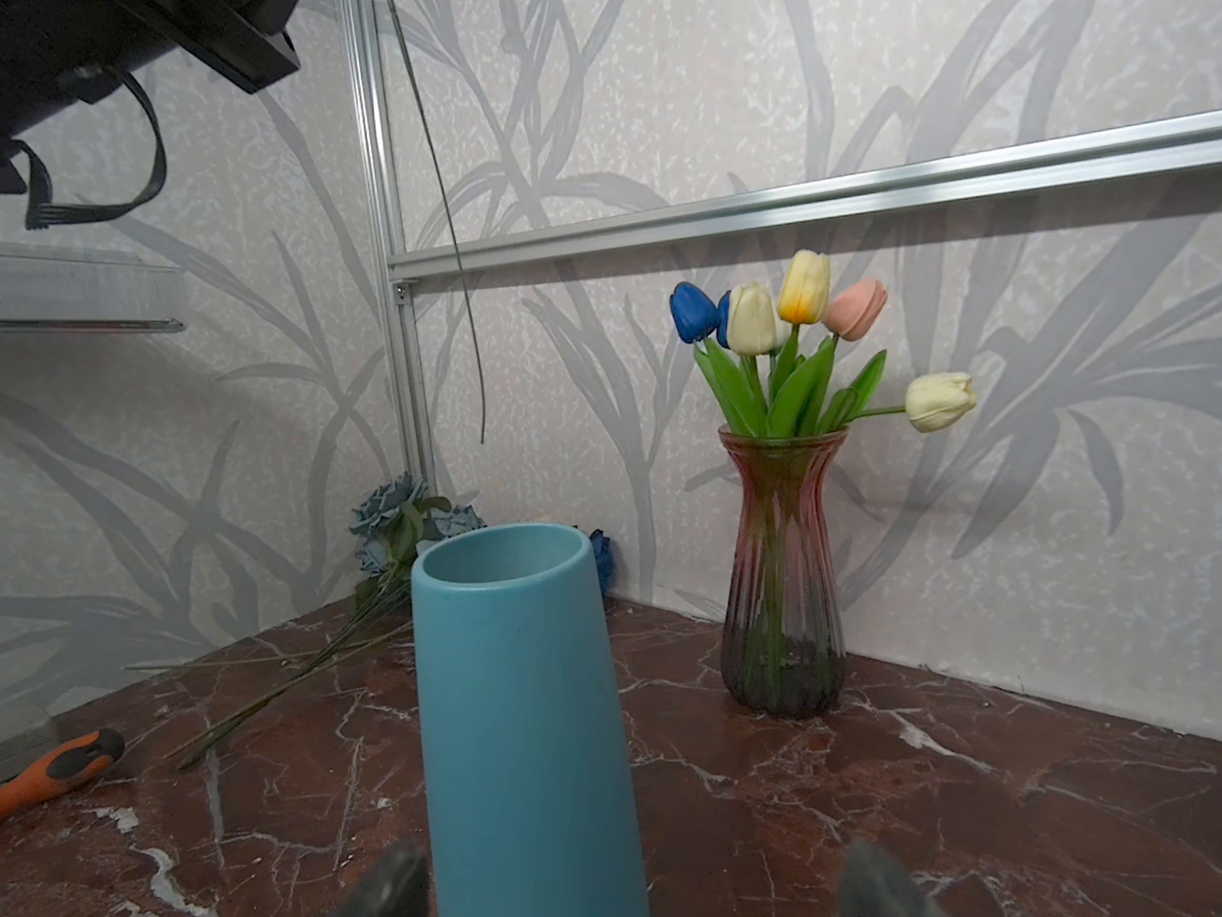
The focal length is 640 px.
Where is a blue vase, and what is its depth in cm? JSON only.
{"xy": [527, 761], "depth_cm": 23.7}
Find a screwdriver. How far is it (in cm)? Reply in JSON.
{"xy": [81, 757], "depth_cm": 48.6}
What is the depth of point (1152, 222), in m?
0.453
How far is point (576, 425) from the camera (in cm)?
79.9
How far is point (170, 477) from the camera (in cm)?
72.3
